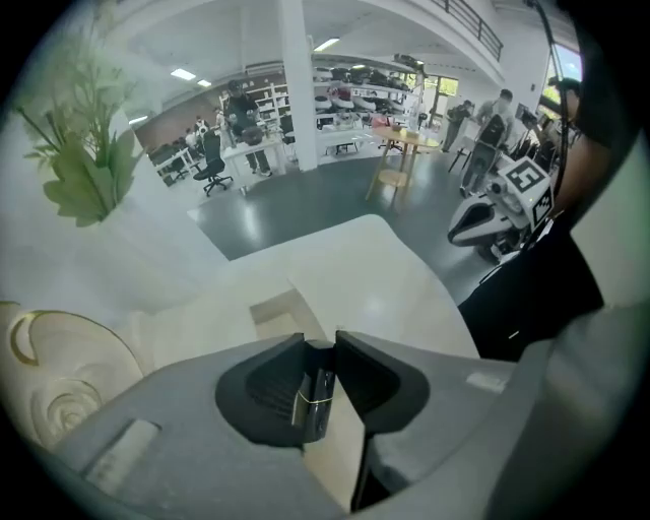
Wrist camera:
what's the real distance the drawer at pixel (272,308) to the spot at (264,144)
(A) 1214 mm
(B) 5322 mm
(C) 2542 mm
C

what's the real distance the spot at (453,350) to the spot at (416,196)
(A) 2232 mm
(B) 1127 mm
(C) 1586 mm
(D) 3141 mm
A

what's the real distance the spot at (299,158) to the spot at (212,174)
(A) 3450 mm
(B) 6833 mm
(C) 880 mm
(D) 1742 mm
D

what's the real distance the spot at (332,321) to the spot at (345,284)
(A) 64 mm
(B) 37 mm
A

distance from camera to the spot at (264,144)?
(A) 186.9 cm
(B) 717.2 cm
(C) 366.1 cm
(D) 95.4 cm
A

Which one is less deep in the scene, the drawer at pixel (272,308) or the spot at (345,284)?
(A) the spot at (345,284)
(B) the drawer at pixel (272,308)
B

